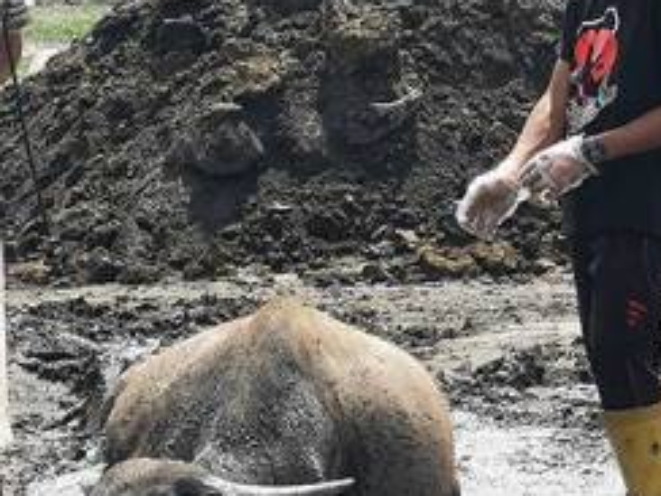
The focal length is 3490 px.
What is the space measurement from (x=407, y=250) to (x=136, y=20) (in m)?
3.91

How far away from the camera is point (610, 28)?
9713 millimetres

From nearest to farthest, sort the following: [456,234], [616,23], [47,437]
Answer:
[616,23], [47,437], [456,234]

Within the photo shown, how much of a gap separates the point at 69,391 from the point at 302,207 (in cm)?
558

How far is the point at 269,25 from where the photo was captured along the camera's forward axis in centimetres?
2172

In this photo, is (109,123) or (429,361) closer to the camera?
(429,361)

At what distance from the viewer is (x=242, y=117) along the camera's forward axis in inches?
811

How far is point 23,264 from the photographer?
19752 mm

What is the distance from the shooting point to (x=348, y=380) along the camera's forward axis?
36.6ft

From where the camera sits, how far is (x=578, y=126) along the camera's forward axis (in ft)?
32.1

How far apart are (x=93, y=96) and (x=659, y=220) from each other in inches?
505

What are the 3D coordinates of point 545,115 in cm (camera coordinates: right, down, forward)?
(62, -38, 1003)

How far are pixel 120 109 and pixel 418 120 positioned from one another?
206 cm

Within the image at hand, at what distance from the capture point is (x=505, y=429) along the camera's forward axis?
13262 millimetres

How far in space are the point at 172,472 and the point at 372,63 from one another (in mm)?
11181

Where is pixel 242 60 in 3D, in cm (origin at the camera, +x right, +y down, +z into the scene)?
(-54, -114, 2132)

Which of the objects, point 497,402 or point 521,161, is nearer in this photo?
point 521,161

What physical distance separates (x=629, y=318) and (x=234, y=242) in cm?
1023

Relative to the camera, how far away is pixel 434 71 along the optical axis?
21.2 metres

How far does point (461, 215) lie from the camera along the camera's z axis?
9626 mm

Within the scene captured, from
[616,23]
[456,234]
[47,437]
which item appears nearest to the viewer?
[616,23]

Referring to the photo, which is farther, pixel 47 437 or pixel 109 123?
pixel 109 123

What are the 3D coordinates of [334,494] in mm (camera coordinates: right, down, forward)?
(12, 743, 10587)
